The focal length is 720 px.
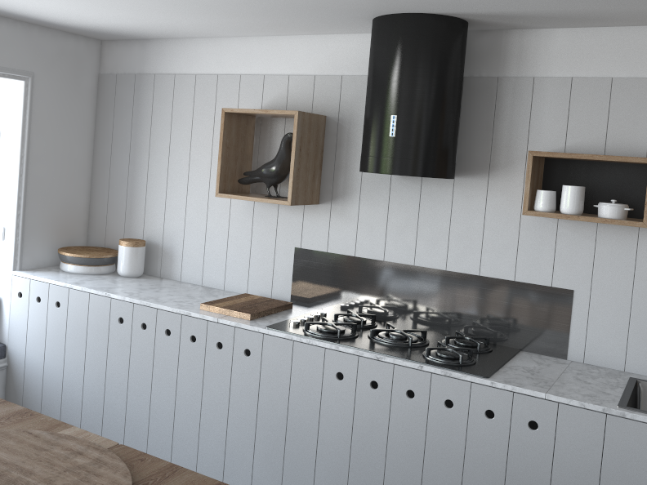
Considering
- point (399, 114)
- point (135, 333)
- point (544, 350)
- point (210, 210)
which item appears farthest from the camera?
point (210, 210)

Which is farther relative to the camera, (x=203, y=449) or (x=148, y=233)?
(x=148, y=233)

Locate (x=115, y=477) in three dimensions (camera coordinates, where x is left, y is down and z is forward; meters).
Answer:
(0.47, 0.53, 1.64)

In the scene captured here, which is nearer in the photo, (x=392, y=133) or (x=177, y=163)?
(x=392, y=133)

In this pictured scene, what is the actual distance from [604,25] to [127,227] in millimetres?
2776

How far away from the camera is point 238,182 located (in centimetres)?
373

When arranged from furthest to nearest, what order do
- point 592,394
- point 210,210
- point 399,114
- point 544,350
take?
point 210,210 > point 544,350 > point 399,114 > point 592,394

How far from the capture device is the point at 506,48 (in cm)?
324

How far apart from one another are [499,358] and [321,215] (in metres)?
1.12

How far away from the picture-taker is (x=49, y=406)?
3.88 m

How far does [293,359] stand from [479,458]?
2.73ft

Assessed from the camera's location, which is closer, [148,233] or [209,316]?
[209,316]

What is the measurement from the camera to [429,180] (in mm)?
3432

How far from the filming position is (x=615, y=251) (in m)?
3.10

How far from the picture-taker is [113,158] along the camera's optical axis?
14.2 ft

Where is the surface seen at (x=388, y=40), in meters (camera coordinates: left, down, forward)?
(-0.27, -0.86, 3.04)

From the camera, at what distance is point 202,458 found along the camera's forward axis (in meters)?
3.43

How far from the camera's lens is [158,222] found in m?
4.19

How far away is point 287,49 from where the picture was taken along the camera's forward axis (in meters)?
3.73

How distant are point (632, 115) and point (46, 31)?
3044 mm

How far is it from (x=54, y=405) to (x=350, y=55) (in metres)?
2.43

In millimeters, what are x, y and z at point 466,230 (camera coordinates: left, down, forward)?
(-647, -58, 3370)

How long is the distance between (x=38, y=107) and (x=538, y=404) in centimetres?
301
